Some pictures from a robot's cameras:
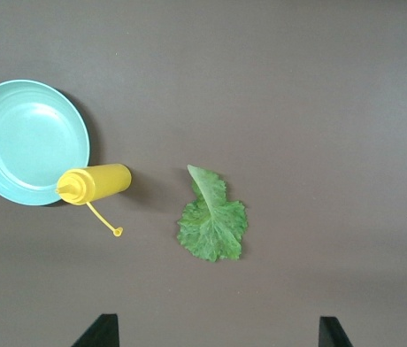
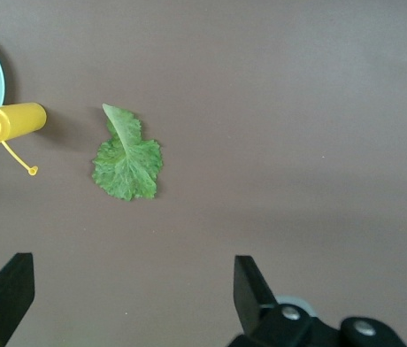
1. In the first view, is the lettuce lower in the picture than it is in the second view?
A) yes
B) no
A
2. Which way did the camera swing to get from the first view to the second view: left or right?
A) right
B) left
A
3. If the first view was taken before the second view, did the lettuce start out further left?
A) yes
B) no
B
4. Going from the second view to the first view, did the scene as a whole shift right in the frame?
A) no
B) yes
B
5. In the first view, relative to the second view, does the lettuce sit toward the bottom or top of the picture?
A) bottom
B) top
A
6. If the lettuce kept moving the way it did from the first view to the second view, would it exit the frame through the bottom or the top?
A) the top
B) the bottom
A
